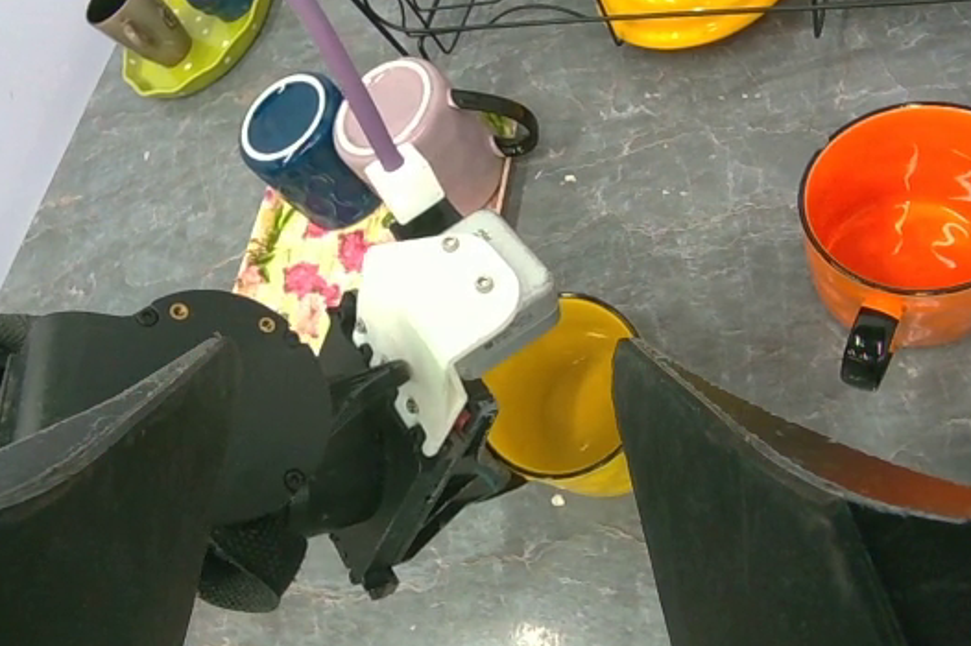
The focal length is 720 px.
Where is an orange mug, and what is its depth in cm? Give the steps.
Position in the image: (914, 192)
Edge pixels: (913, 104), (913, 346)
Span in the image = 346 - 104 = 242 px
True span: about 10.7 cm
Depth = focal length * true span / span in the image = 720 * 10.7 / 242 = 31.8 cm
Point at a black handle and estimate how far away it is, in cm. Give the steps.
Position in the image: (866, 362)
Edge pixels: (857, 386), (882, 312)
Span in the image = sqrt((882 - 857)^2 + (386 - 312)^2) = 78 px
True span: about 3.2 cm
Depth = focal length * true span / span in the image = 720 * 3.2 / 78 = 29.5 cm
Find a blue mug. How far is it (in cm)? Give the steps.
Position in the image: (287, 128)
Edge pixels: (277, 83), (327, 227)
Span in the image = sqrt((327 - 277)^2 + (227 - 83)^2) = 152 px
True span: about 11.0 cm
Depth = focal length * true span / span in the image = 720 * 11.0 / 152 = 52.1 cm
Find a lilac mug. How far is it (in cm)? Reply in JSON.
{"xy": [431, 115], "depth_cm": 42.9}
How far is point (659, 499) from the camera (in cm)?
12.0
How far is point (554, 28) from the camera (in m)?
0.535
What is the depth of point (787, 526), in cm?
7.7
